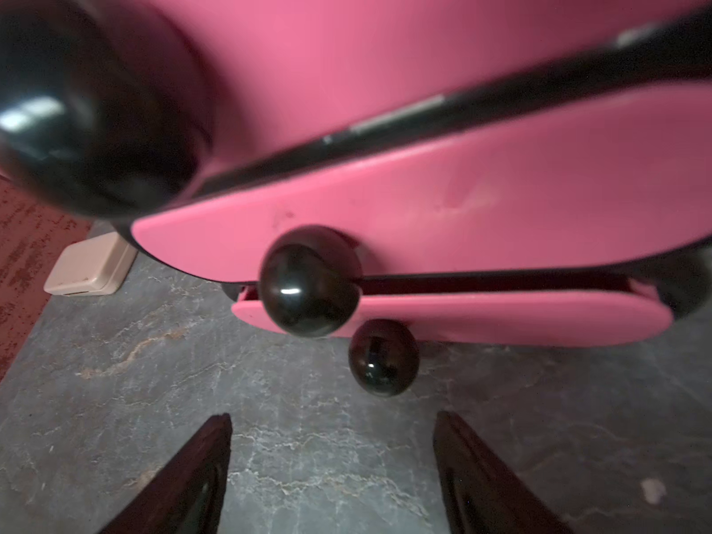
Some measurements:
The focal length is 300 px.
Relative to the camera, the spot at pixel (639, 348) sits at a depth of 13 centimeters.
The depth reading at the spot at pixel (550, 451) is 13 centimeters.
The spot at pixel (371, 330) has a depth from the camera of 13 centimeters.
